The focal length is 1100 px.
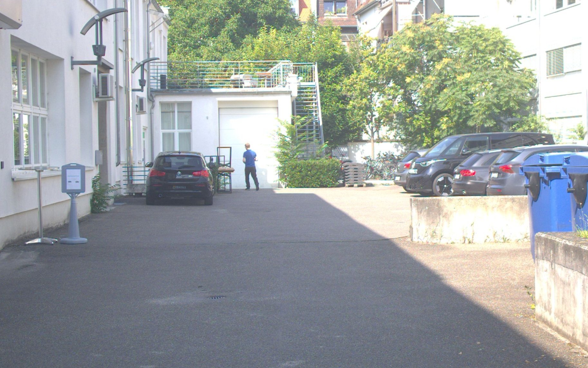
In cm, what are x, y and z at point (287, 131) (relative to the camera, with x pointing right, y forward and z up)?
(-27, 4538, 213)

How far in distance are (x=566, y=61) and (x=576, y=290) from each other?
144 feet

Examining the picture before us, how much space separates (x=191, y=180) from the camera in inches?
1127

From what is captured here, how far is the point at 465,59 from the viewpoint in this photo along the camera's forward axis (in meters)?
51.3

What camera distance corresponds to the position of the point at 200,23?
246 ft

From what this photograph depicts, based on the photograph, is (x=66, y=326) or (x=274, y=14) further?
(x=274, y=14)

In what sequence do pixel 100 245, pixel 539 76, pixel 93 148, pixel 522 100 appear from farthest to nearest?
pixel 539 76 > pixel 522 100 > pixel 93 148 > pixel 100 245

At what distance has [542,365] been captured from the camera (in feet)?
24.7

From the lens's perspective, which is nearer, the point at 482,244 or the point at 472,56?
the point at 482,244

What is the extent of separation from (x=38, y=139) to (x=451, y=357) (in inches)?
505

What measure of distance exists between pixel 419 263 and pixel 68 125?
932cm

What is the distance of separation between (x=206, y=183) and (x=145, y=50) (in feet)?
37.2

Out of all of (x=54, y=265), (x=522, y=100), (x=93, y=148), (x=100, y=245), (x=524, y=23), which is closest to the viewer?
(x=54, y=265)

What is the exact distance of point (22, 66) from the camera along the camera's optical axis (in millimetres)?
16282

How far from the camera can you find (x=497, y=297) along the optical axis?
11.0m

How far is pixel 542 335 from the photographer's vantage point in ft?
28.1

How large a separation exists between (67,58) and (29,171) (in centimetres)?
281

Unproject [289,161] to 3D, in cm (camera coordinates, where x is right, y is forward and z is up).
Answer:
(-20, 4528, 91)

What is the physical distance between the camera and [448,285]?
12.0 metres

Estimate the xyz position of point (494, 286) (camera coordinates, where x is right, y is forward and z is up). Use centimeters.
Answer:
(214, 1174, -108)

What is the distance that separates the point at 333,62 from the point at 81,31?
35.3 meters

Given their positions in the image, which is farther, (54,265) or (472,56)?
(472,56)

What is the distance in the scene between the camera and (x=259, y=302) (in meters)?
11.4
